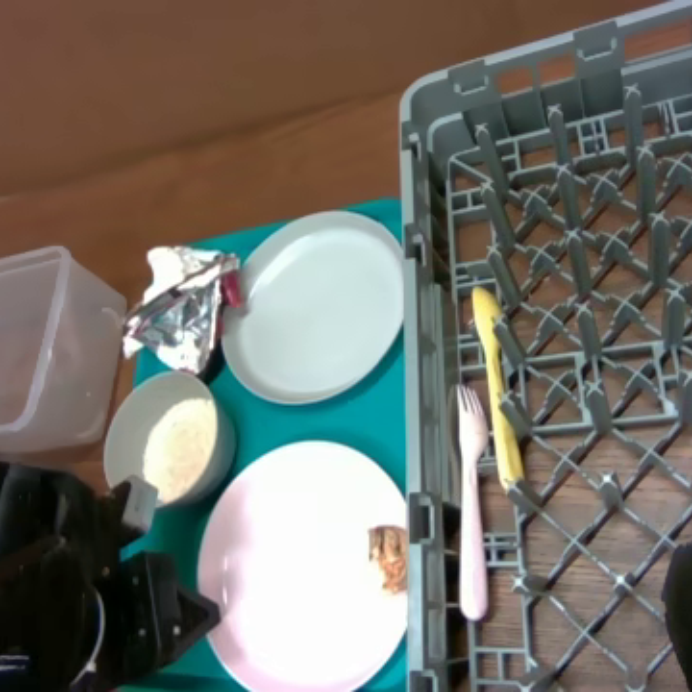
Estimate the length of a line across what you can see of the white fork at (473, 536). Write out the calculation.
Actual size ≈ 15.3 cm
Edge pixels: (471, 390), (475, 619)
Size in pixels = √((475 - 471)² + (619 - 390)²) = 229 px
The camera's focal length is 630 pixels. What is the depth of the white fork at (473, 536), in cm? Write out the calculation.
Depth = focal length · actual size / size in pixels = 630 · 15.3 / 229 = 42.1 cm
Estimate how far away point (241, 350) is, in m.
0.576
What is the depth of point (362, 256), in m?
0.571
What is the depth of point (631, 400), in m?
0.431
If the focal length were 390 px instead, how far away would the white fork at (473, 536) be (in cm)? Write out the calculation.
Depth = focal length · actual size / size in pixels = 390 · 15.3 / 229 = 26.1 cm
